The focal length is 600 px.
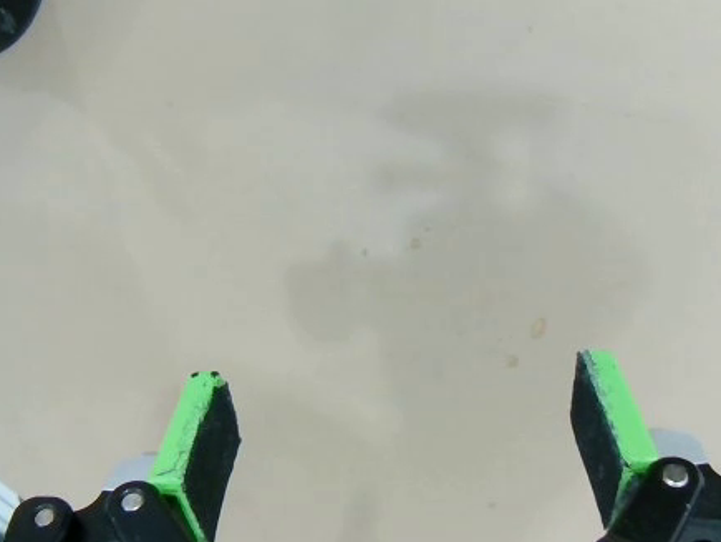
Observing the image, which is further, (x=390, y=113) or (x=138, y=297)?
(x=138, y=297)

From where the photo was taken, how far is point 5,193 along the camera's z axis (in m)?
0.31

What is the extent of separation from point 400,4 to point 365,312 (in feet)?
0.51

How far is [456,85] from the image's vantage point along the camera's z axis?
11.04 inches

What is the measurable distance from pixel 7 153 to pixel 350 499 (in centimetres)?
28.4

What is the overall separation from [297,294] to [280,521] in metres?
0.14

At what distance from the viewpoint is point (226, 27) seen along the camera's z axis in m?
0.28

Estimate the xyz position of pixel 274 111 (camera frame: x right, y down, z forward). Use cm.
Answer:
(-4.4, -7.9, 29.1)

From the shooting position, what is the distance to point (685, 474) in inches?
3.34

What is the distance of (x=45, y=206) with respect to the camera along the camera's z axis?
0.31 metres

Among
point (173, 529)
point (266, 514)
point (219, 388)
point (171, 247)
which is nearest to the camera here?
point (173, 529)

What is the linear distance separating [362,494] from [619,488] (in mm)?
255

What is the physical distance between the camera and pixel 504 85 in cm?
27.8

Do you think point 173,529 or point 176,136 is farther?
point 176,136

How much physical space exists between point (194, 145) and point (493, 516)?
0.866 feet

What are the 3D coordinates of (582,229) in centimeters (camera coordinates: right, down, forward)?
(11.1, -2.0, 28.8)

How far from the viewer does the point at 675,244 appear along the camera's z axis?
0.935 ft

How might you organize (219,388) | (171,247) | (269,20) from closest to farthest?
1. (219,388)
2. (269,20)
3. (171,247)

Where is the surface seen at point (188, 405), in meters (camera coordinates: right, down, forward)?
(-0.036, 0.028, 0.121)

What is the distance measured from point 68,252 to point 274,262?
0.404 feet

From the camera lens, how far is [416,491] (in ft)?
1.07

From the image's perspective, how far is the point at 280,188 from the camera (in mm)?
298

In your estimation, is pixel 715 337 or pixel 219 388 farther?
pixel 715 337
